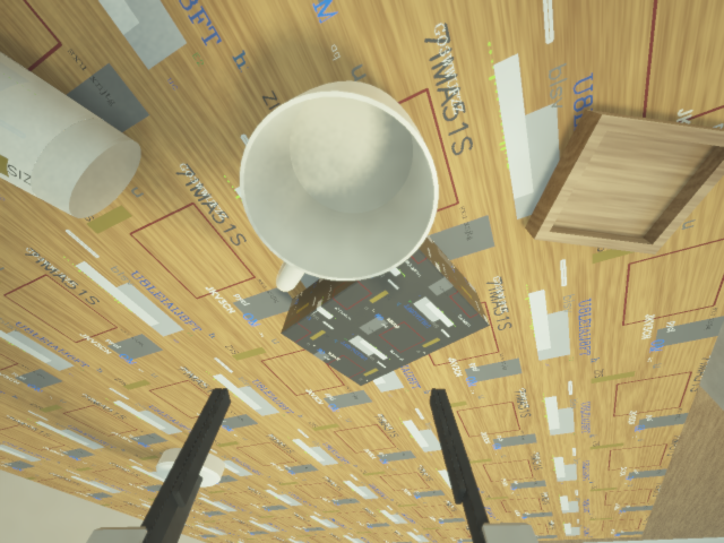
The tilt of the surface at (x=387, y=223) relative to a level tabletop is 87 degrees.
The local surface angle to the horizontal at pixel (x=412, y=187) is 86 degrees.
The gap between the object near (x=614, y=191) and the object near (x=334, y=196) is 3.0 in.
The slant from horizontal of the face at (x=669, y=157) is 0 degrees.
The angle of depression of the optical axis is 53 degrees.
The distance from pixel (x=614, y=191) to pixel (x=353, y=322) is 6.6 in.
